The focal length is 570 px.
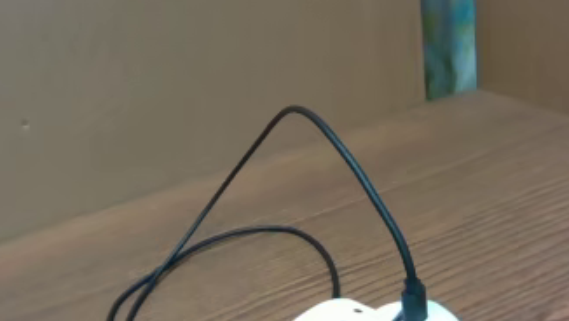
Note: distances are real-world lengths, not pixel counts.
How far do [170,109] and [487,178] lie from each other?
32.8 cm

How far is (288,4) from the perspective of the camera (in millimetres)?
634

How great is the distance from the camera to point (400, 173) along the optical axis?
57.2 centimetres

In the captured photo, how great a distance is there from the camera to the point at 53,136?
0.573 meters

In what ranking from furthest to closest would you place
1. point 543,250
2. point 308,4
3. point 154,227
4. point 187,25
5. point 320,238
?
point 308,4 > point 187,25 > point 154,227 > point 320,238 > point 543,250

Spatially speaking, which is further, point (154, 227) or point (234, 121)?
point (234, 121)

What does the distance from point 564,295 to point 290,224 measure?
0.226 m

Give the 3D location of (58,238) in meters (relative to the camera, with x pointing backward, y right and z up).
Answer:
(-0.571, -0.236, -0.081)

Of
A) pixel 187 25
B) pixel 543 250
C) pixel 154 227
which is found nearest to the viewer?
pixel 543 250

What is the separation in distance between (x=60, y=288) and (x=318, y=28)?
394 millimetres

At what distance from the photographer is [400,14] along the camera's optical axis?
69.3 cm

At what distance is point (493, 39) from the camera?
2.337 ft

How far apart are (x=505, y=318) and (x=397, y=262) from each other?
9.2cm

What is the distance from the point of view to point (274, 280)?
442mm

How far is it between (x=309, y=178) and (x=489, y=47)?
30.0cm

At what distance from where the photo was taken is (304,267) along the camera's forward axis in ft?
1.481

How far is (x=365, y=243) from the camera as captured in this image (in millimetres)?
470

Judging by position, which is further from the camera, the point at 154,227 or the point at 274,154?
the point at 274,154

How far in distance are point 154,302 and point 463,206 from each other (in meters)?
0.272

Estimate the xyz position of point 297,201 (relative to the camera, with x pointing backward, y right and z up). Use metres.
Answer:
(-0.556, 0.012, -0.041)

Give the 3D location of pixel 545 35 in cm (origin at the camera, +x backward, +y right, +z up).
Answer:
(-63.9, 27.8, 13.3)

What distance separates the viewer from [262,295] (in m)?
0.426

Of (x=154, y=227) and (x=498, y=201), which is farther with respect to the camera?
(x=154, y=227)
